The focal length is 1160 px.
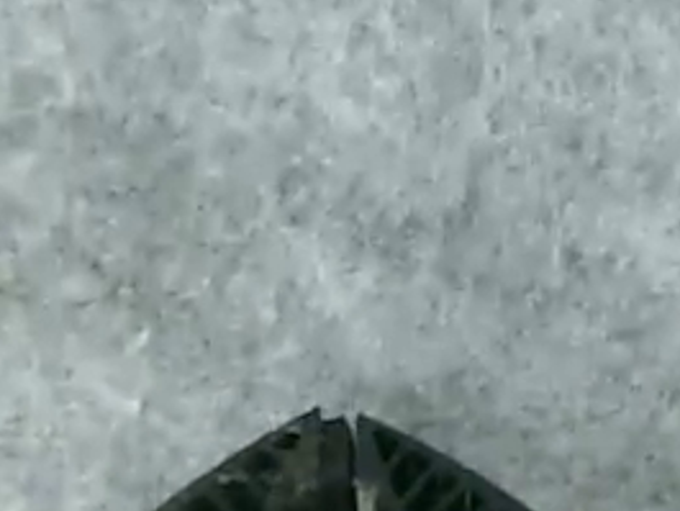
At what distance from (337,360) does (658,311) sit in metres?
0.036

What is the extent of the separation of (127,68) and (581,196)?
50mm

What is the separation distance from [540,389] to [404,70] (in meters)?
0.038

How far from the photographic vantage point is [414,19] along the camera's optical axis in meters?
0.123

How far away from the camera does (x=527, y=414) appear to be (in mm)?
127

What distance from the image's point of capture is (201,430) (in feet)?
0.412

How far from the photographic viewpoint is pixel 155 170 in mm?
123

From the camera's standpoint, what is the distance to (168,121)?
123 millimetres

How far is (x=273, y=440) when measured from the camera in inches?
4.67

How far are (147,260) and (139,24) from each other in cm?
2.4

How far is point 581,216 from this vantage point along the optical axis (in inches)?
4.96

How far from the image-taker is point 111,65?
0.122 metres

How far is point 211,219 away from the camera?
12.4cm

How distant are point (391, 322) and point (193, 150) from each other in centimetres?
2.8

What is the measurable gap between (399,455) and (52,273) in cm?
4.1

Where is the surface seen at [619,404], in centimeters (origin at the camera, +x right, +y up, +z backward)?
(3.1, -1.7, -12.8)

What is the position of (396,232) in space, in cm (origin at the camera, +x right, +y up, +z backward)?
(0.6, 0.2, -12.5)

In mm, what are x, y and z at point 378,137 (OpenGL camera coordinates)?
(4, 13, -124)
